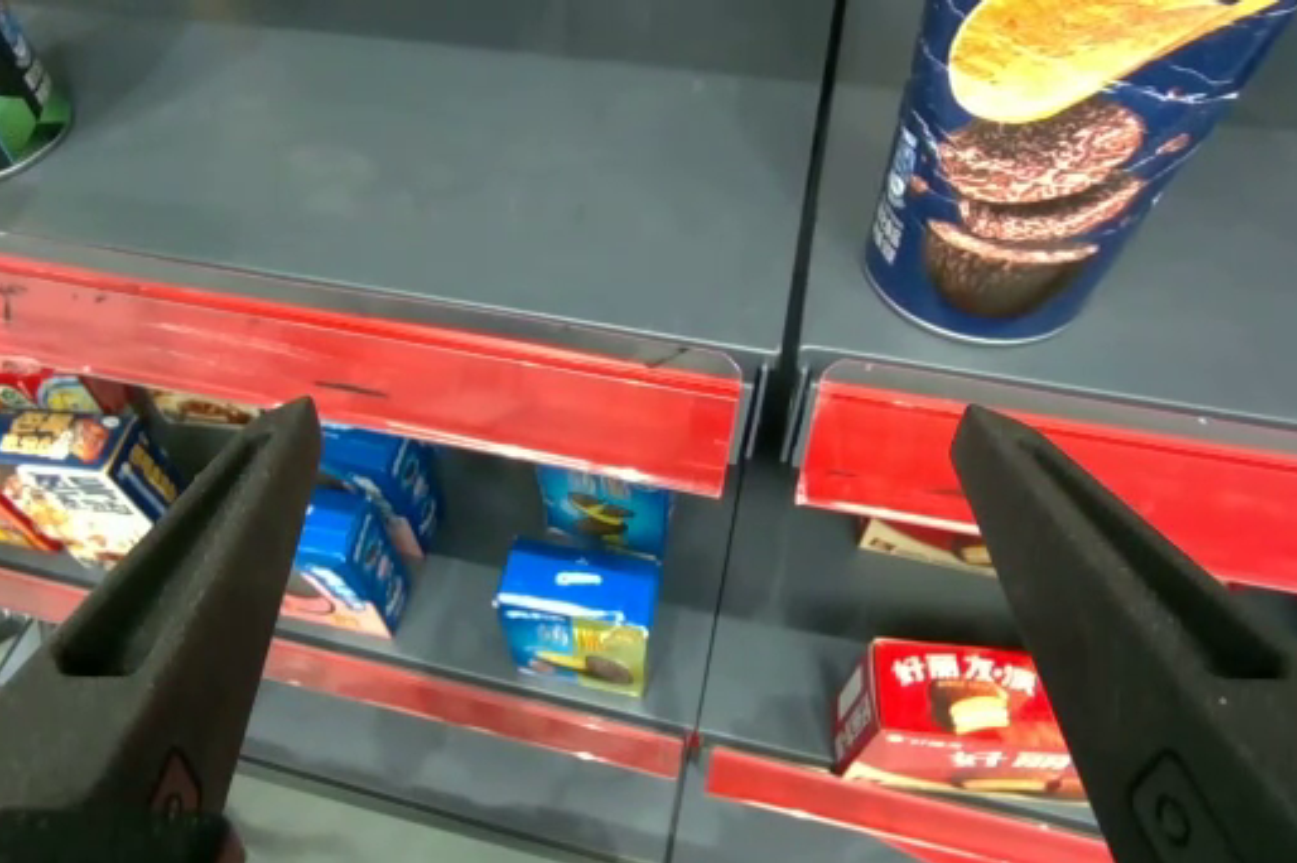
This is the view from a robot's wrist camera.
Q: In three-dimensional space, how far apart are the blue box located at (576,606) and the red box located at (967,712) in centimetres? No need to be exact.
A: approximately 24 cm
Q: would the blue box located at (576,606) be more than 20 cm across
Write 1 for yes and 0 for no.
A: 0
